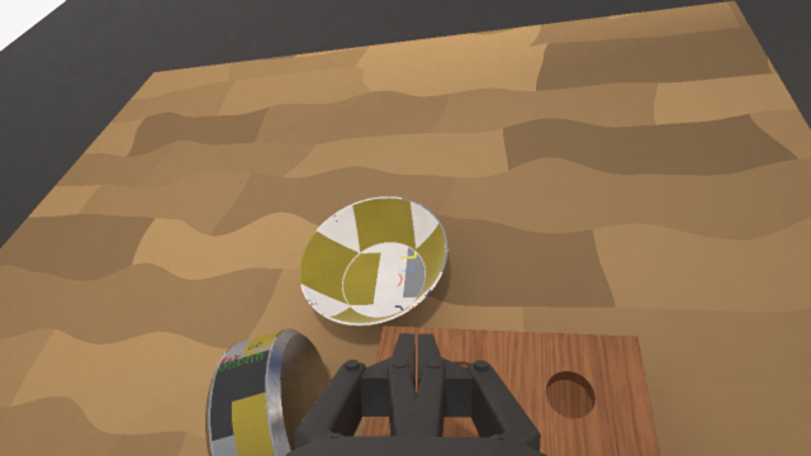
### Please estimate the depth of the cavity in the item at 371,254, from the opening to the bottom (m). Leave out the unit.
0.030

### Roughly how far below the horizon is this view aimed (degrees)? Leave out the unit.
50

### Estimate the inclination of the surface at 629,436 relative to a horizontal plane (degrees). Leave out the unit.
0

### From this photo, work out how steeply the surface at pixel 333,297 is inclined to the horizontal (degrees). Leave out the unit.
56

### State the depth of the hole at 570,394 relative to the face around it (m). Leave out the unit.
0.013

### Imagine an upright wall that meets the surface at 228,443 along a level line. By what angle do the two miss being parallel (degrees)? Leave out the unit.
63

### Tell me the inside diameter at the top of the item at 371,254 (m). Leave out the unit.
0.098

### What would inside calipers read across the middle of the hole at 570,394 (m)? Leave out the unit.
0.022

